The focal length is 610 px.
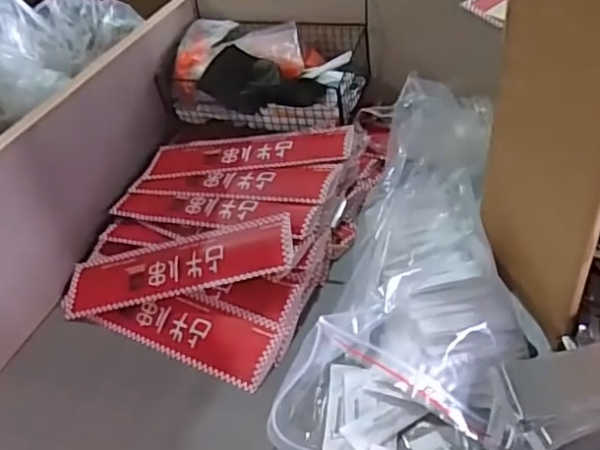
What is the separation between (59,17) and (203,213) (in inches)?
21.70

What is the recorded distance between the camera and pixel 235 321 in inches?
24.97

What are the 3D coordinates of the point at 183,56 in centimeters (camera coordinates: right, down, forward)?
(-16.2, -23.4, 84.1)

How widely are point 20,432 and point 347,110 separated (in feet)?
1.79

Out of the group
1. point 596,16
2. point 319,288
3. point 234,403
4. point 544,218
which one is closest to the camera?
point 596,16

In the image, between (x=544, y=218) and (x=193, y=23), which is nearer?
(x=544, y=218)

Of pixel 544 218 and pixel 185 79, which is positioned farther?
pixel 185 79

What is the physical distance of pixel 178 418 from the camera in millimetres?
573

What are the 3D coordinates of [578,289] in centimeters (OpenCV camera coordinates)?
(23.4, 5.4, 50.9)

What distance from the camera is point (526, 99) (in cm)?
49.1

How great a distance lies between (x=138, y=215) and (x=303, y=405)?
1.097 feet

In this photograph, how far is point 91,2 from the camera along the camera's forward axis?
1.04 meters

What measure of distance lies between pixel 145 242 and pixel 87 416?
0.22m

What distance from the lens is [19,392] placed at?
61.2 cm

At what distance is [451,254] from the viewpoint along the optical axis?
2.024 feet

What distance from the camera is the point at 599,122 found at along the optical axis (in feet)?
1.38

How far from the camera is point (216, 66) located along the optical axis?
0.84 meters

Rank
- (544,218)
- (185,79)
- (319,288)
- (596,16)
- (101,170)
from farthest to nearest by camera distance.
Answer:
(185,79) > (101,170) > (319,288) > (544,218) > (596,16)

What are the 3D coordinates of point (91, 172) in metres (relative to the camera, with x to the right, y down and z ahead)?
(-0.251, -0.063, 0.730)

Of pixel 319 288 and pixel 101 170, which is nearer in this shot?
pixel 319 288

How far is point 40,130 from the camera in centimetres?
64.1

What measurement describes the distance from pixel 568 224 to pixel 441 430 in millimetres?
209

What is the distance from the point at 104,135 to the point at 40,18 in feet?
1.36
